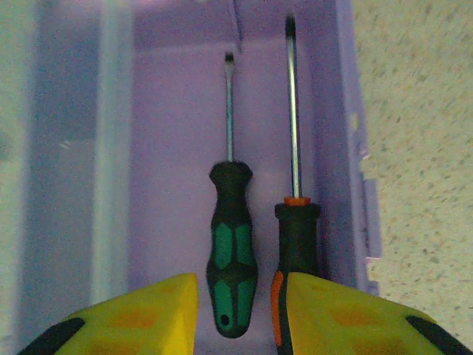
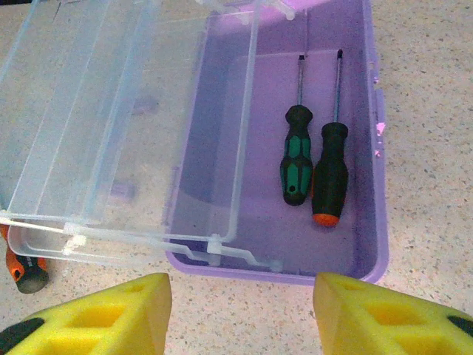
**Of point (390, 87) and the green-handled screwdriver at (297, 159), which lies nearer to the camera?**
The green-handled screwdriver at (297, 159)

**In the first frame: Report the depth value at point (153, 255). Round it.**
19 cm

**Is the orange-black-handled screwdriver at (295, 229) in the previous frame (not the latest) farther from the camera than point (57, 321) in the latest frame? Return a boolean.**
True

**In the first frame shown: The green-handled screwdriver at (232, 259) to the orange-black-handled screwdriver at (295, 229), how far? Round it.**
4 cm

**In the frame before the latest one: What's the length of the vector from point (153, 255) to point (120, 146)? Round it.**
8 cm

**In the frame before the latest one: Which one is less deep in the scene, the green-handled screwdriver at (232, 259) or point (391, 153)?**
The green-handled screwdriver at (232, 259)

